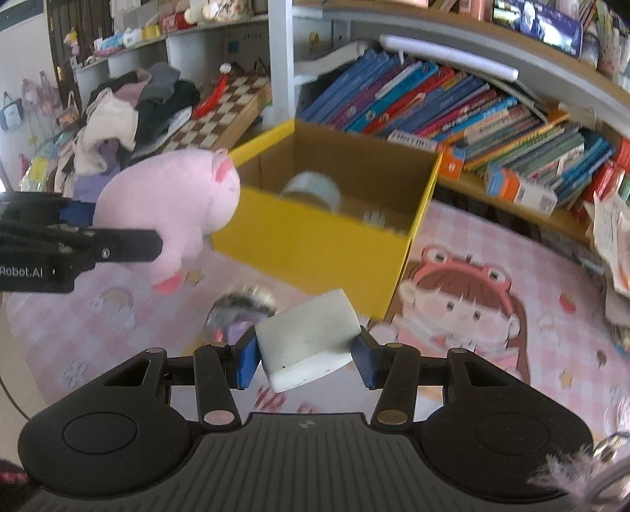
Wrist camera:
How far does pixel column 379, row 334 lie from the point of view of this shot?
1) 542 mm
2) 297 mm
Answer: 2) 297 mm
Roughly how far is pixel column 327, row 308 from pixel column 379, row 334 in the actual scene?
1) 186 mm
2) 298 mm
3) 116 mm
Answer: 1) 186 mm
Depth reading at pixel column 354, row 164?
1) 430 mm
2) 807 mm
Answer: 1) 430 mm
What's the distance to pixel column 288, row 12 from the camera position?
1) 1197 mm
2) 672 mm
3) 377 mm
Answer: 3) 377 mm
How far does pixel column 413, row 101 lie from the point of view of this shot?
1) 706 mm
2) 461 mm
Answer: 2) 461 mm
